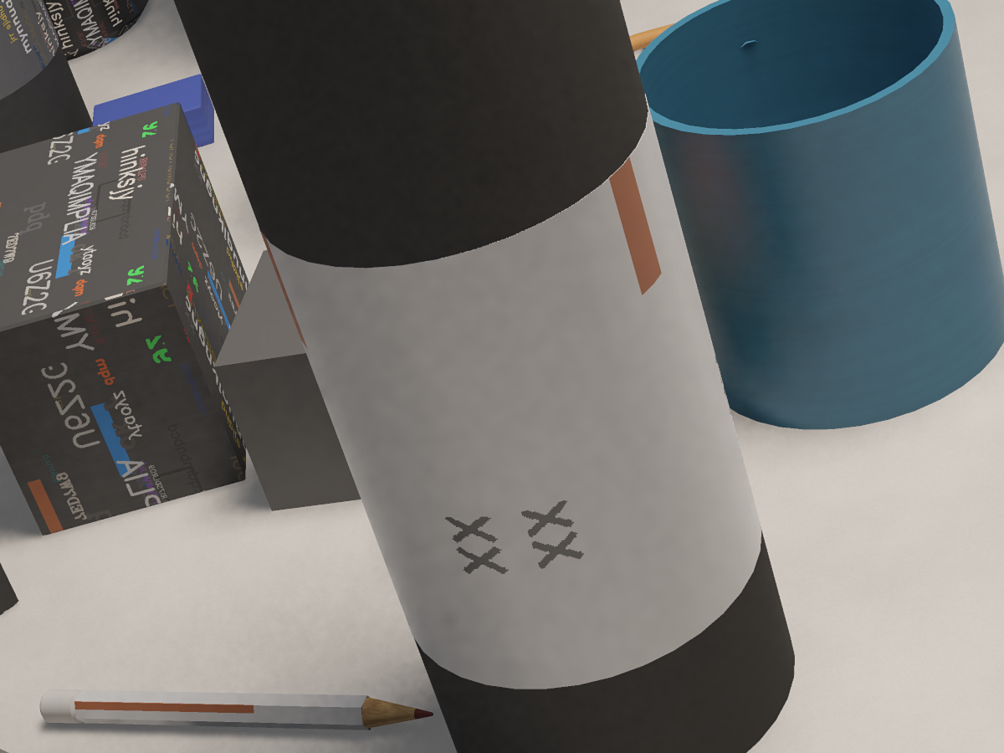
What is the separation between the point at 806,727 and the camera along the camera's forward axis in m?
0.574

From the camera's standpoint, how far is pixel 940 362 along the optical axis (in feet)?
2.175

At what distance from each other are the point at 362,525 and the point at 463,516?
6.78 inches

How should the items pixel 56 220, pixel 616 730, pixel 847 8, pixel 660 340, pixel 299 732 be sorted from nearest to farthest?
pixel 660 340, pixel 616 730, pixel 299 732, pixel 847 8, pixel 56 220

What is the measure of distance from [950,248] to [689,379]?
149 millimetres

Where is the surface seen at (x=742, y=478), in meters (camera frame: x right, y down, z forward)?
(0.056, 0.024, 0.560)

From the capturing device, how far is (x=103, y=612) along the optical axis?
0.692 m

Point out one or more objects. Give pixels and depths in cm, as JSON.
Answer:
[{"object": "mug", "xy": [830, 206], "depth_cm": 63.0}, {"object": "pencil", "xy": [223, 709], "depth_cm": 62.8}]

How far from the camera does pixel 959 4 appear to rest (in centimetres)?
86.1

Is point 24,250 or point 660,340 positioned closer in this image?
point 660,340

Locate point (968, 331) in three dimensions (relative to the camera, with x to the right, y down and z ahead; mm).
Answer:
(128, -12, 665)

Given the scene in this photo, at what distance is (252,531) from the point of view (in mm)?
706

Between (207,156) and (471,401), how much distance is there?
1.454ft

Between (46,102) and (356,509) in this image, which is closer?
(356,509)

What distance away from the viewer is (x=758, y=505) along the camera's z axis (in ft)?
2.134

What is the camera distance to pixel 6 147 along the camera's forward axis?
929 millimetres

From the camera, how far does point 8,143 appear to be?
92.9 cm

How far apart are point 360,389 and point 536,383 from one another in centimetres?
3.9
